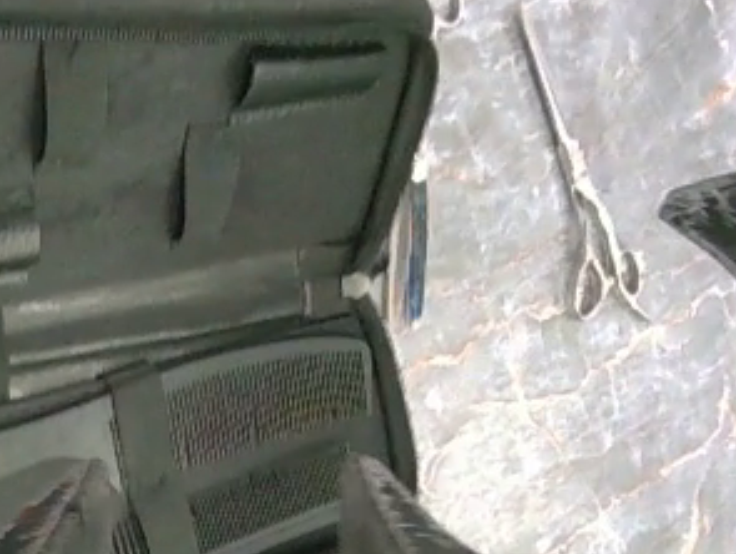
**Can you tell how far point (722, 66) is from the camera? Tell me briefly.**
Estimated at 0.569 meters.

**Can you tell how far point (51, 398) is from the camera? Tell me briefly.**
Estimated at 0.295 meters.

**Can you tell how far point (602, 255) is from the camera? Tell me briefly.**
Estimated at 0.495 meters.

**Can you tell how far point (333, 335) is from the camera? Tell me briefly.**
Estimated at 0.367 meters.

**Can you tell how far point (397, 220) is from the camera? Tell me briefly.**
Estimated at 0.403 meters.

